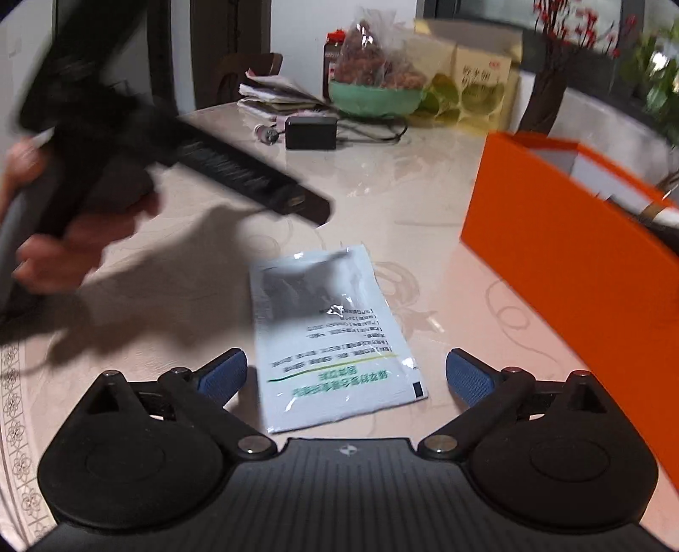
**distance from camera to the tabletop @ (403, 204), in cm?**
29.7 cm

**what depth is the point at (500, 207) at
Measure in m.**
0.207 m

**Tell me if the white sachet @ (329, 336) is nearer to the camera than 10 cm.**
no

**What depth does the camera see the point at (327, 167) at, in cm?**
35.4 cm

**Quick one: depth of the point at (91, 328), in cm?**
16.6 cm

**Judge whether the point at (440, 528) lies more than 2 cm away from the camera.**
yes

